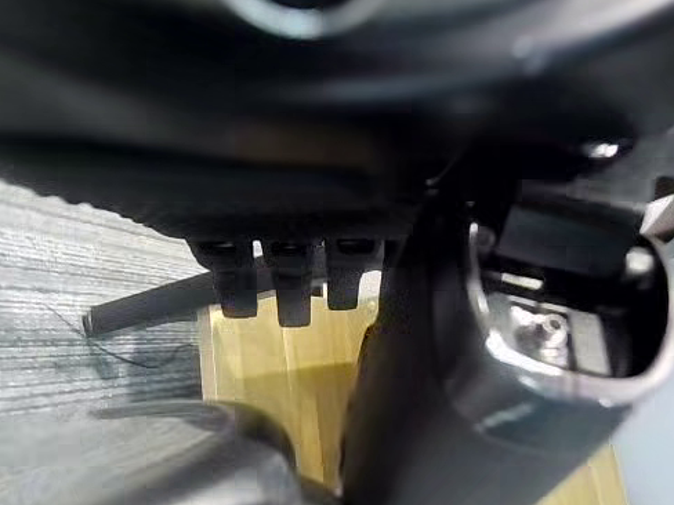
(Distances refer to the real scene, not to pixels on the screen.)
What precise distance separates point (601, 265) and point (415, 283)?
0.026 meters

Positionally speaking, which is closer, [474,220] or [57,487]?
[474,220]

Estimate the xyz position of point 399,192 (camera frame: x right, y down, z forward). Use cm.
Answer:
(1.0, -1.0, 7.1)

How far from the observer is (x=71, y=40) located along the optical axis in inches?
1.85

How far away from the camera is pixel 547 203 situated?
0.190 feet

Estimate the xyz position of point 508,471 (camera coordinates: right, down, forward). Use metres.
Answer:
(0.025, 0.032, 0.058)

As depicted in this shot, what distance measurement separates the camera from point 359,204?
75 millimetres

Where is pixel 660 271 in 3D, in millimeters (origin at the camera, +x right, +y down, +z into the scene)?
(44, 3, 57)

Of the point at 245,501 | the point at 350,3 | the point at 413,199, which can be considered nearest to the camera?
the point at 350,3

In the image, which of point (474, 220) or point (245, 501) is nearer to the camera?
point (474, 220)

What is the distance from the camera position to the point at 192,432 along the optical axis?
147mm

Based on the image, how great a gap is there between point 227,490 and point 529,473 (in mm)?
80

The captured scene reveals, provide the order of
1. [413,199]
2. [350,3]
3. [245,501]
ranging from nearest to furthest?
[350,3] → [413,199] → [245,501]

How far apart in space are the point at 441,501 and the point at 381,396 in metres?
0.020

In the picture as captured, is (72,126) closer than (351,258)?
Yes

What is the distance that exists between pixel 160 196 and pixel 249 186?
1.5 centimetres

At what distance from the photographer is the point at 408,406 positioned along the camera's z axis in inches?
2.49

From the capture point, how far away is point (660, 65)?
5.0 centimetres

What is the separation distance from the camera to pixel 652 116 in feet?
0.185

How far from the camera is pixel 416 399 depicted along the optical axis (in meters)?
0.061

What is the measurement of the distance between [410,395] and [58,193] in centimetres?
6.3

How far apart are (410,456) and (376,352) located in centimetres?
1.8

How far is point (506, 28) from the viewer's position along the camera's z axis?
4.6 cm
